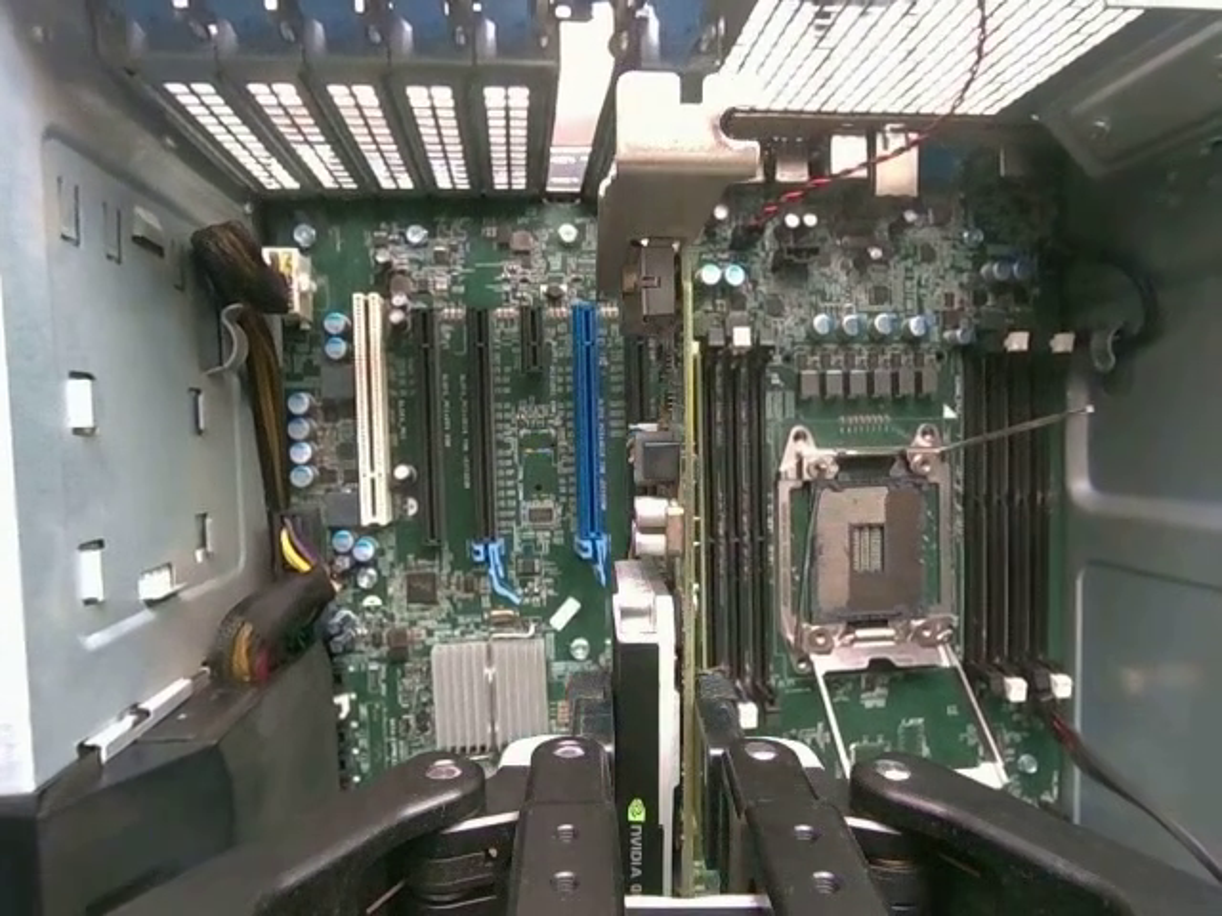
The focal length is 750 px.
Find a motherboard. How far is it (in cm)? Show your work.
Location: (485, 420)
Opposite edges: (291, 476), (1054, 476)
Apparent span = 1054 - 291 = 763 px
Physical span ~ 31.2 cm
Distance = focal length * physical span / apparent span = 750 * 31.2 / 763 = 30.7 cm
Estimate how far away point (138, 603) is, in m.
0.189
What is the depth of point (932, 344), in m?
0.314
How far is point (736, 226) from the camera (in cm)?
29.8
